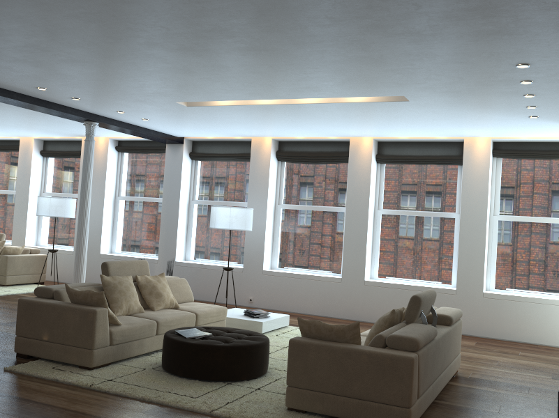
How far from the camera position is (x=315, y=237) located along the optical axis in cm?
1085

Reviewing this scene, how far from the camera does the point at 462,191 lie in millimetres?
9536

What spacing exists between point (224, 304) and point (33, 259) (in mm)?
3957

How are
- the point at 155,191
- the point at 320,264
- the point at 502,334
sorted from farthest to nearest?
the point at 155,191 → the point at 320,264 → the point at 502,334

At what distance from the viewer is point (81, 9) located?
4.57m

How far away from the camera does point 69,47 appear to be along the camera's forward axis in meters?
5.68

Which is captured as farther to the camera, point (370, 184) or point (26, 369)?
point (370, 184)

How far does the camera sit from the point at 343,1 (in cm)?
407

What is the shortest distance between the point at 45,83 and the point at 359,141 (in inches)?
199

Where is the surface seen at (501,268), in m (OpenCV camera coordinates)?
(3.42, 0.92, 9.57)

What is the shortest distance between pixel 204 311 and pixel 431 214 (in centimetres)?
433

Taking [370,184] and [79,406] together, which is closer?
[79,406]

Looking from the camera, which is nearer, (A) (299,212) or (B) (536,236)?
(B) (536,236)

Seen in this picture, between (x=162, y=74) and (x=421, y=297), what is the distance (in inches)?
136

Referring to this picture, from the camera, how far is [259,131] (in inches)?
398

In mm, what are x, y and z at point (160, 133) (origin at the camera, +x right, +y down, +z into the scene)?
(-2121, -1346, 10966)

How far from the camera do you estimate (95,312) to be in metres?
5.78

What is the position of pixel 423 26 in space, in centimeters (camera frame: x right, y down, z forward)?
(104, -133, 447)

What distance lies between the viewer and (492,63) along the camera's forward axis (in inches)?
209

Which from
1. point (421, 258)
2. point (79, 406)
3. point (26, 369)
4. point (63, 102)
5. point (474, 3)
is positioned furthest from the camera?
point (421, 258)

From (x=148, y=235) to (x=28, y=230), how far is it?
2.95 m

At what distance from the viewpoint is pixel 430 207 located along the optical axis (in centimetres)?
1009

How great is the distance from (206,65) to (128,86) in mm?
1640
